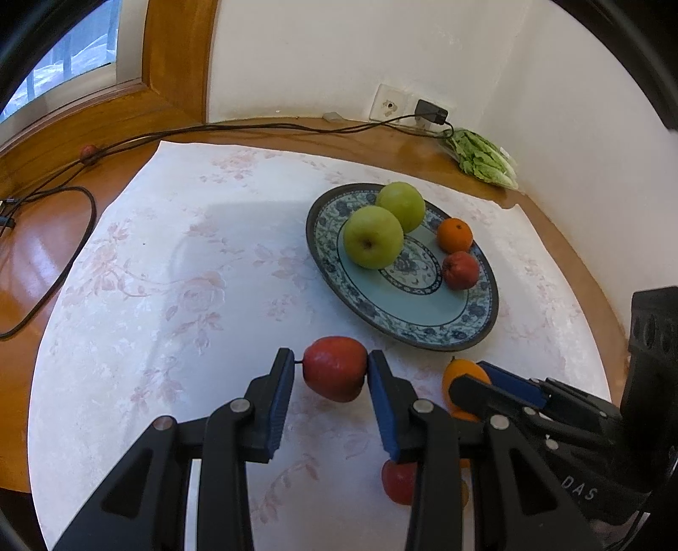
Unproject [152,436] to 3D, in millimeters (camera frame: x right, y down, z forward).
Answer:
(-54, 45, 56)

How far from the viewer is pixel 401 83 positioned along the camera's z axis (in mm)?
411

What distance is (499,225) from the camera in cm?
31.9

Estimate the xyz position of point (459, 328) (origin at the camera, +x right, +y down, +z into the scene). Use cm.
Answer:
(9.8, 2.9, 17.5)

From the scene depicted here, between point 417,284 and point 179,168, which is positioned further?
point 179,168

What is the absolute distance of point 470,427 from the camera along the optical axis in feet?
0.23

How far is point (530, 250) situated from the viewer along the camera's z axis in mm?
305

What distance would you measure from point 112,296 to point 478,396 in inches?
9.04

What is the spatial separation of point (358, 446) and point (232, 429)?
0.08 meters

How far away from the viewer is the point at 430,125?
52.1 cm

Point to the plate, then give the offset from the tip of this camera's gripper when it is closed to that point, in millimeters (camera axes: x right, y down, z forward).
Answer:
[428,335], offset (67, -4, 33)

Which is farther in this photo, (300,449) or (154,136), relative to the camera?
(154,136)

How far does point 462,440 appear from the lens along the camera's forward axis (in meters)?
0.06

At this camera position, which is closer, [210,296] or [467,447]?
[467,447]

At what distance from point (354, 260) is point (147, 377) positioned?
15.0 centimetres

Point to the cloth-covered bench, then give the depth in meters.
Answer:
[170, 305], 0.139 meters

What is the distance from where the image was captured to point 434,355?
0.17 meters

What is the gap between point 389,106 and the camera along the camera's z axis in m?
0.45

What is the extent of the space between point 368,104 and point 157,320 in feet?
1.76
